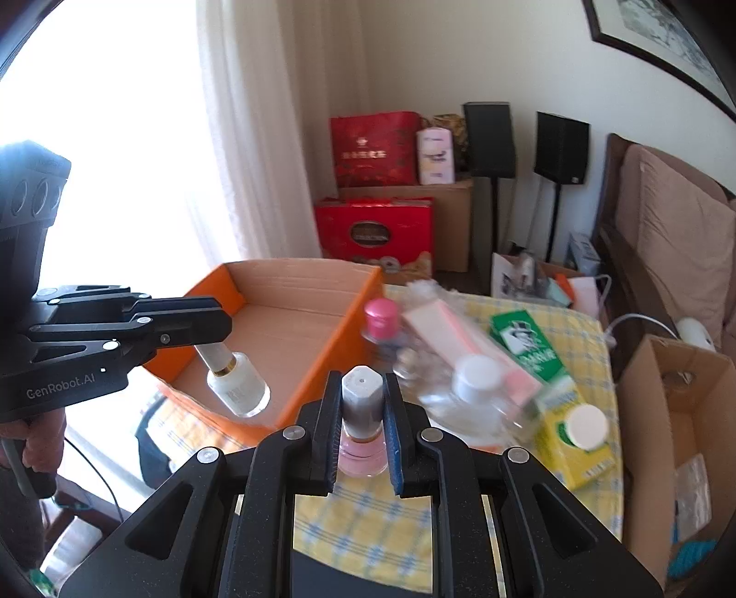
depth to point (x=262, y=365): 0.372 m.
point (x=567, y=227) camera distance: 0.870 m.
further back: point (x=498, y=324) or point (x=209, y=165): Point (x=209, y=165).
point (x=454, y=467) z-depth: 0.064 m.
